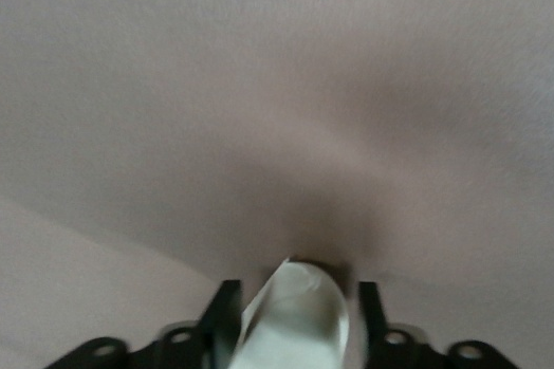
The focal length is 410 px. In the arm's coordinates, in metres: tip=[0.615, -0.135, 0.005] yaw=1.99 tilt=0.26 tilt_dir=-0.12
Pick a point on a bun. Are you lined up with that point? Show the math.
Bun: pixel (294, 339)
Going straight down, the gripper lands at: (297, 319)
Error right in the image ≈ 0.005 m
Error up in the image ≈ 0.013 m, ignoring height (the point only appears below the landing spot because of the viewpoint)
Image right, in the arm's axes = (cos(yaw), sin(yaw)) = (cos(1.99), sin(1.99)) = (-0.407, 0.913)
Image up, in the arm's axes = (-sin(yaw), cos(yaw)) = (-0.913, -0.407)
Move = error right * image right + error up * image up = 0.005 * (-0.407, 0.913) + 0.013 * (-0.913, -0.407) = (-0.014, -0.001) m
Goal = tip + move = (0.615, -0.135) + (-0.014, -0.001) = (0.601, -0.136) m
Length of the move = sqrt((-0.014)^2 + (-0.001)^2) = 0.014 m
Lined up (within 0.02 m)? 0.014 < 0.02, so yes
